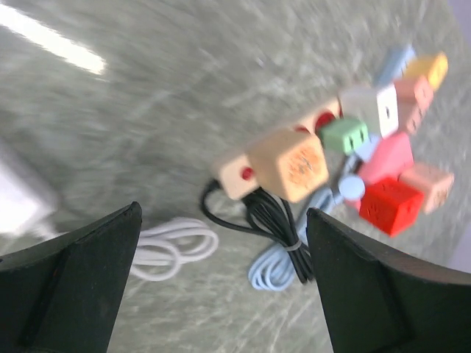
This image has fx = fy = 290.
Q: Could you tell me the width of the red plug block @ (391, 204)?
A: ~3 inches
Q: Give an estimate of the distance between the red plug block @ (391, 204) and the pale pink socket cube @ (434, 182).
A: ~4 inches
